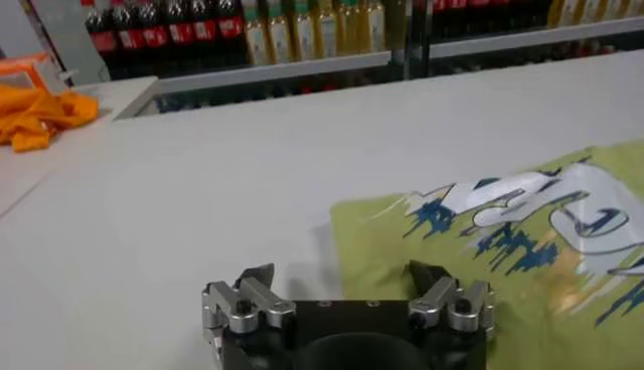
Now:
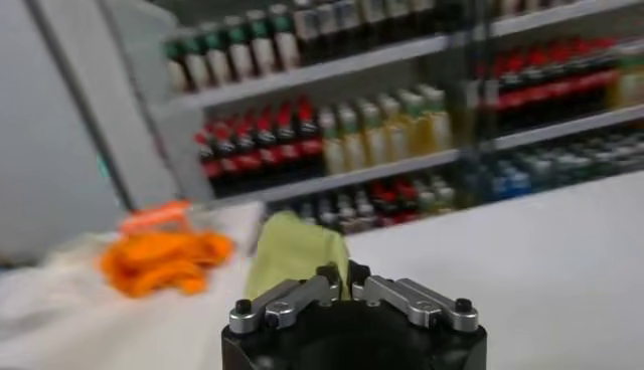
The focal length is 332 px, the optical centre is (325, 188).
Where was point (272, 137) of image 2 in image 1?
[178, 10]
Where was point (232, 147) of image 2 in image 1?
[128, 16]
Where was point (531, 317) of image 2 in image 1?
[402, 168]
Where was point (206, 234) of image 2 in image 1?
[68, 94]
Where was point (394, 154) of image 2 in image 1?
[323, 49]
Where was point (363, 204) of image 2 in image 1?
hidden
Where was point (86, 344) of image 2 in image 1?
out of view
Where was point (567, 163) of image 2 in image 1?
hidden
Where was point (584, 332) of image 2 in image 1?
[449, 180]
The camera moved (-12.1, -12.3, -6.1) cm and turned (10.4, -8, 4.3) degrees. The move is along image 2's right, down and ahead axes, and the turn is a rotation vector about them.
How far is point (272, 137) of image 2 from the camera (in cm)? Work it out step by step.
In image 1: (178, 10)
Lens distortion: small
With the camera's turn undone = (178, 10) rotated by (-10.4, 8, -4.3) degrees = (230, 96)
Disparity in x = 230 − 272 = -42 px
Pixels from centre = 230 − 325 = -95 px
Depth = (focal length × move right − pixels from centre × move ahead) ÷ disparity = (332 × (-12.1) − (-95) × (-6.1)) ÷ (-42) = (-4017.2 − 579.5) ÷ (-42) = -4596.7 ÷ (-42) = 109.4 cm
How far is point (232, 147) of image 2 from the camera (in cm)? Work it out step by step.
In image 1: (128, 16)
Lens distortion: small
With the camera's turn undone = (128, 16) rotated by (-10.4, 8, -4.3) degrees = (188, 106)
Disparity in x = 188 − 232 = -44 px
Pixels from centre = 188 − 325 = -137 px
Depth = (focal length × move right − pixels from centre × move ahead) ÷ disparity = (332 × (-12.1) − (-137) × (-6.1)) ÷ (-44) = (-4017.2 − 835.7) ÷ (-44) = -4852.9 ÷ (-44) = 110.3 cm
